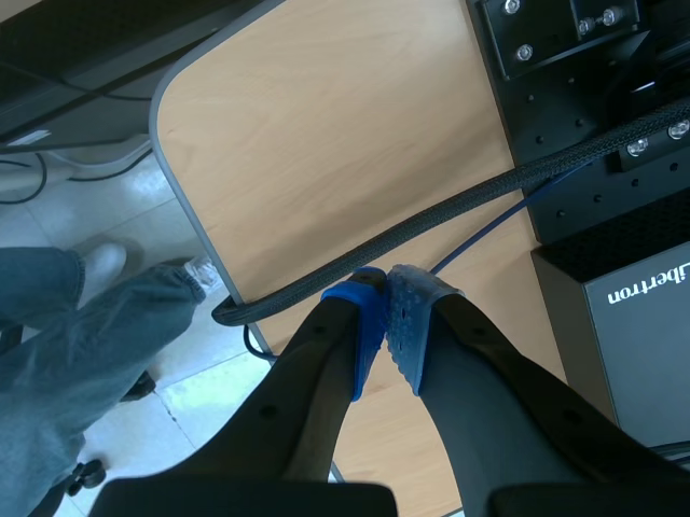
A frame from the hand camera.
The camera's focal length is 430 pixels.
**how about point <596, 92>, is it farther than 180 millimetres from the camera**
yes

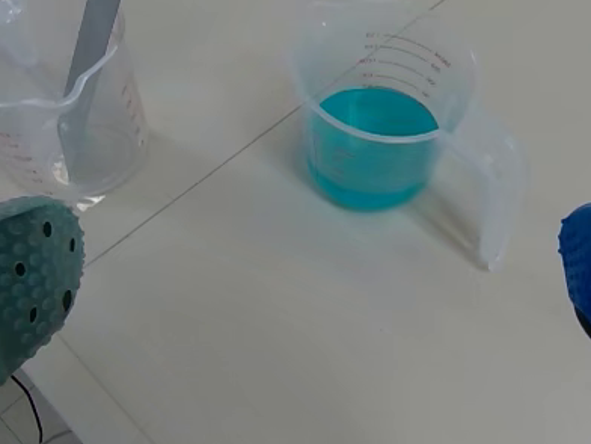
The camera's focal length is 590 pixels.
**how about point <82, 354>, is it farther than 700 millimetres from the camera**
no

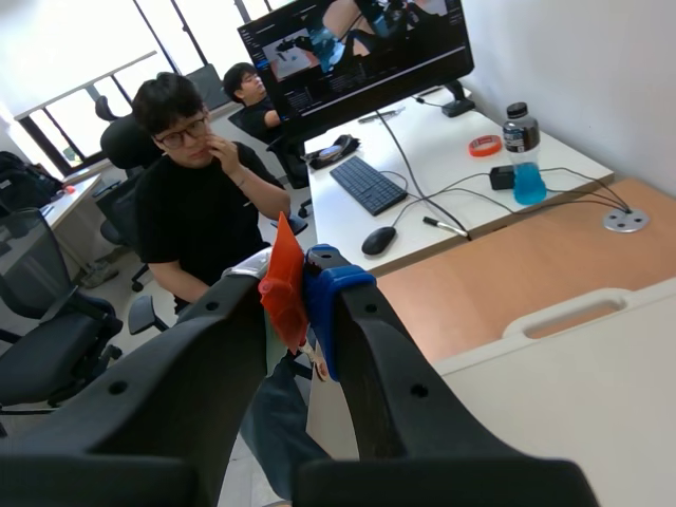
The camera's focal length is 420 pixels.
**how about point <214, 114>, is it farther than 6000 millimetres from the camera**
no

